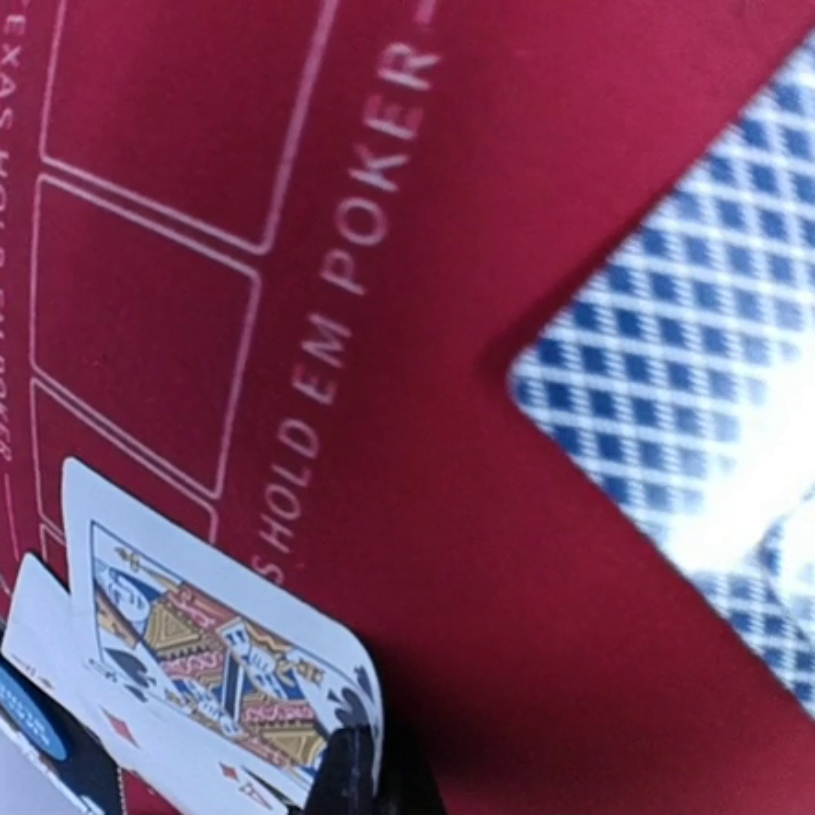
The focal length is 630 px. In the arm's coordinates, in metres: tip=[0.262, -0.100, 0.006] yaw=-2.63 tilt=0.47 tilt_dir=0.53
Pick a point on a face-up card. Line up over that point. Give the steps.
Face-up card: at (232, 661)
Going straight down, the gripper lands at: (379, 745)
Gap right in the image ≈ -0.028 m
Gap up in the image ≈ 0.007 m
Image right, in the arm's axes = (cos(yaw), sin(yaw)) = (cos(-2.63), sin(-2.63)) = (-0.872, -0.490)
Image up, in the arm's axes = (-sin(yaw), cos(yaw)) = (0.490, -0.872)
Move = gap right · image right + gap up · image up = -0.028 · (-0.872, -0.490) + 0.007 · (0.490, -0.872) = (0.028, 0.008) m
Target = tip + move = (0.262, -0.100) + (0.028, 0.008) = (0.290, -0.092) m
Distance to move = √(0.028² + 0.008²) = 0.029 m
Lined up already (within 0.02 m)? 0.029 ≥ 0.02, so no
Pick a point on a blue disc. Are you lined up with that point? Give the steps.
Blue disc: at (11, 694)
Going straight down, the gripper lands at: (379, 745)
Gap right in the image ≈ -0.145 m
Gap up in the image ≈ -0.077 m (measured parallel to the ground, though from here the point appears above the landing spot)
Image right, in the arm's axes = (cos(yaw), sin(yaw)) = (cos(-2.63), sin(-2.63)) = (-0.872, -0.490)
Image up, in the arm's axes = (-sin(yaw), cos(yaw)) = (0.490, -0.872)
Move = gap right · image right + gap up · image up = -0.145 · (-0.872, -0.490) + (-0.077) · (0.490, -0.872) = (0.089, 0.138) m
Target = tip + move = (0.262, -0.100) + (0.089, 0.138) = (0.351, 0.038) m
Distance to move = √(0.089² + 0.138²) = 0.164 m
Lined up (within 0.02 m)? 0.164 ≥ 0.02, so no
